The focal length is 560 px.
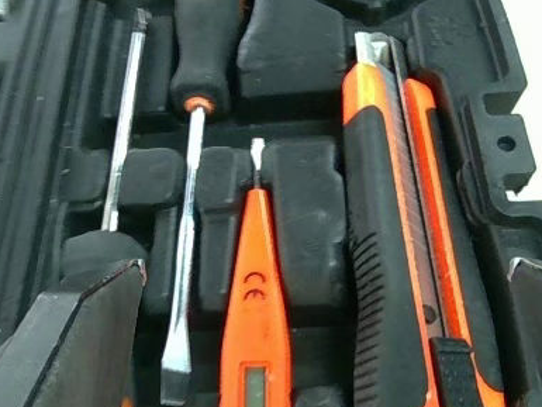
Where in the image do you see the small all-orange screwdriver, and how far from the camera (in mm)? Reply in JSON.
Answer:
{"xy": [255, 361], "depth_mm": 129}

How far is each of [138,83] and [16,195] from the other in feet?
0.178

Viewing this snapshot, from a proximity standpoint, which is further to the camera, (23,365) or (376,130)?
(376,130)

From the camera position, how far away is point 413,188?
149 millimetres

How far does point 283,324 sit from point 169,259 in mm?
37

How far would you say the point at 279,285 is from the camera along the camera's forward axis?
0.140 metres

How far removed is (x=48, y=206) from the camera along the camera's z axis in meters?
0.155

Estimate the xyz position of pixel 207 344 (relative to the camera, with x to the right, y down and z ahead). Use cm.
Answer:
(-1.6, 3.6, 14.0)

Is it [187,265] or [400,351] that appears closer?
[400,351]

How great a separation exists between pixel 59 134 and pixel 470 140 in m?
0.118

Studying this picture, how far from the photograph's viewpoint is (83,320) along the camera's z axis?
0.074 meters

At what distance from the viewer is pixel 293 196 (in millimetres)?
152

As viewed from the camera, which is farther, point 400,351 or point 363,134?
point 363,134

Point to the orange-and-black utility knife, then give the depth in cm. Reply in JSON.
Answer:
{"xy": [411, 290], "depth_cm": 12.7}

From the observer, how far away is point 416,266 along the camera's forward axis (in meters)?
0.134

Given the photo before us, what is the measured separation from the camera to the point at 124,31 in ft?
0.660

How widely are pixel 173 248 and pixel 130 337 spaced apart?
0.054 meters

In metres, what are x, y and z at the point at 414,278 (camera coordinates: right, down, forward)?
(0.034, 0.018, 0.130)

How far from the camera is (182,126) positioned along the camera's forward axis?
0.182 meters
